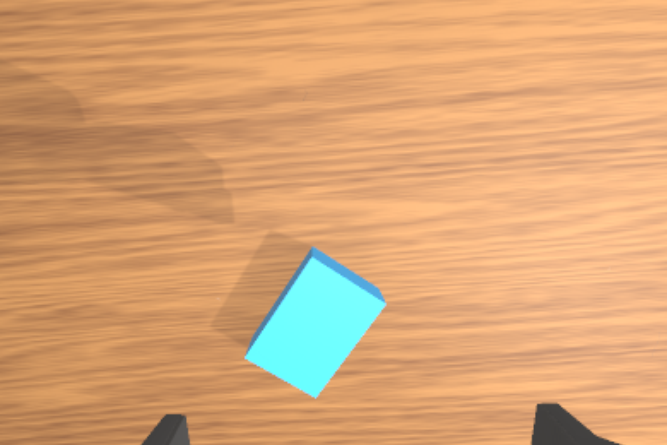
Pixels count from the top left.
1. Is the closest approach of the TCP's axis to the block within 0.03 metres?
Yes
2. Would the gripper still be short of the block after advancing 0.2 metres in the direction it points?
No
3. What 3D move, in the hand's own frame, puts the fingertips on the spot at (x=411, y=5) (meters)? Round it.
right: 0.03 / up: 0.16 / forward: 0.13
